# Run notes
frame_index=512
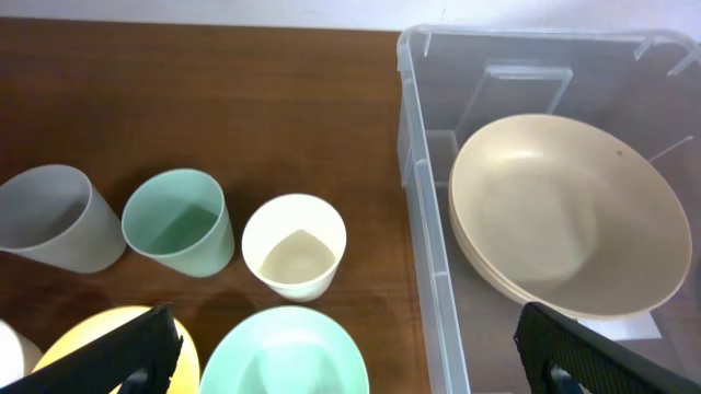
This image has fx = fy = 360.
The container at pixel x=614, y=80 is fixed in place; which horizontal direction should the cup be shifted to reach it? right
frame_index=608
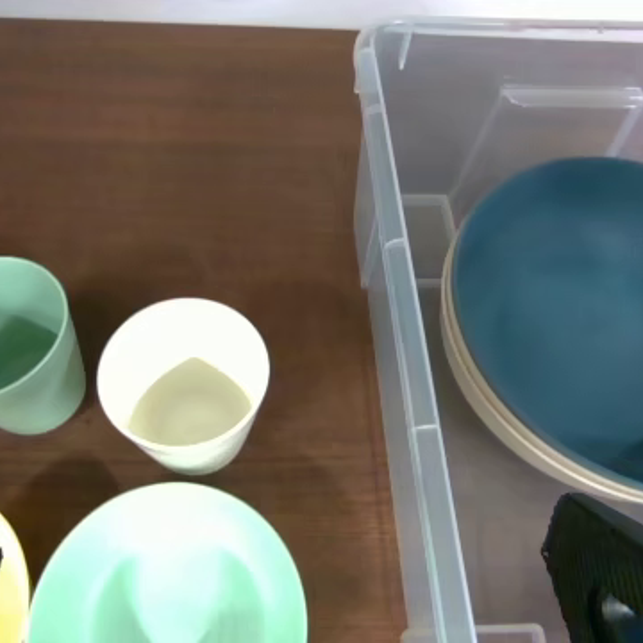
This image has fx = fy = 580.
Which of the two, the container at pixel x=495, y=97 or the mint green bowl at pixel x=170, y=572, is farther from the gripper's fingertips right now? container
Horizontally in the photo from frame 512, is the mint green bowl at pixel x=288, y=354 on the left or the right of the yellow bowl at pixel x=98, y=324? right
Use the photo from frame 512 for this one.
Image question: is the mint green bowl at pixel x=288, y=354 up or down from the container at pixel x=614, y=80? down
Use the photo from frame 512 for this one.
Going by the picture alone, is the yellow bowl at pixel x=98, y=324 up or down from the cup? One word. down
